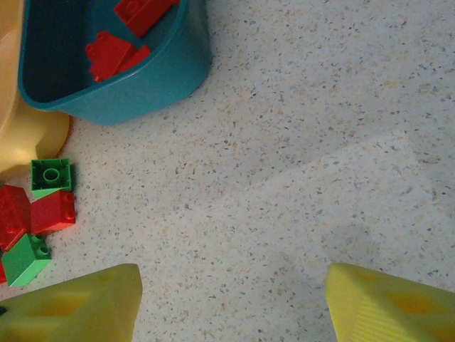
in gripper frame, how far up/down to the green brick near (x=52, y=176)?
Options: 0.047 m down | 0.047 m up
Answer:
0.047 m down
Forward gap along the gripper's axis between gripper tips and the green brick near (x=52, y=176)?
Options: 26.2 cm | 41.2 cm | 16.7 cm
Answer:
16.7 cm
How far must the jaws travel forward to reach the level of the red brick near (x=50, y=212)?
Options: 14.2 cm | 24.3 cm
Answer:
14.2 cm
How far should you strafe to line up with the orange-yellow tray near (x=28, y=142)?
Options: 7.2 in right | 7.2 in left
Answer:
7.2 in left
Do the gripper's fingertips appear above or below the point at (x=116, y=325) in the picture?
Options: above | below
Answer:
above
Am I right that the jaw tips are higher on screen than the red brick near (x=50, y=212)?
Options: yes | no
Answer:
no
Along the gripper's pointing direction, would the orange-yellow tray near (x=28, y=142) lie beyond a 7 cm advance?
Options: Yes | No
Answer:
Yes
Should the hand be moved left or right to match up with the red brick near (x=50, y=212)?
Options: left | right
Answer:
left
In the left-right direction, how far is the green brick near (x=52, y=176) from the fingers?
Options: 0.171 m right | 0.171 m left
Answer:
0.171 m left
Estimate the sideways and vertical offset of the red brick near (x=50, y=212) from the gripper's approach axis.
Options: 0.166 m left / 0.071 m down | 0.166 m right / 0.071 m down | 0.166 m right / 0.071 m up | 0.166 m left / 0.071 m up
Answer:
0.166 m left / 0.071 m down
